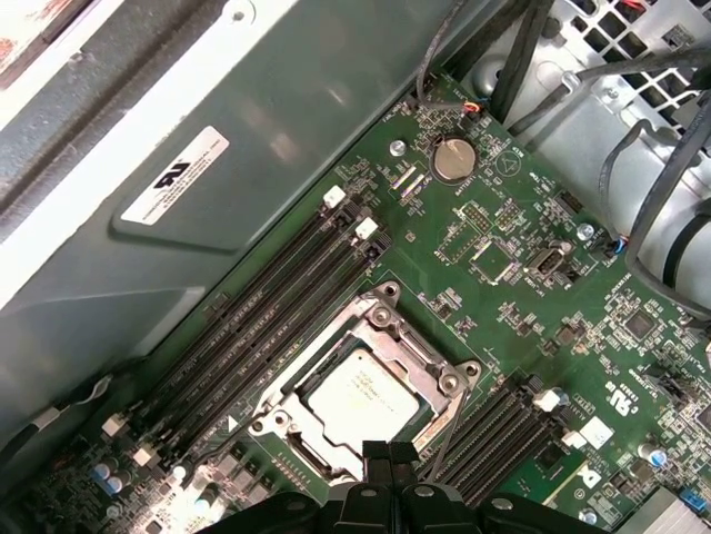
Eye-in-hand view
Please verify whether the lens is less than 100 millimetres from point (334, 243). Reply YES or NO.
NO
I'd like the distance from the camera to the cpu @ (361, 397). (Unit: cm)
Somewhere near 20.9 centimetres.
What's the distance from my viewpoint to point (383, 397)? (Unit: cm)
Roughly 20.9 centimetres from the viewpoint.
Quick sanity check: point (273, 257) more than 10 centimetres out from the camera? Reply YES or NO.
YES
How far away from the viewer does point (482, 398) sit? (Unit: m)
0.217 metres or so.
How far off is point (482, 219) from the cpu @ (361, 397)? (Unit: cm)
approx 10.4 centimetres
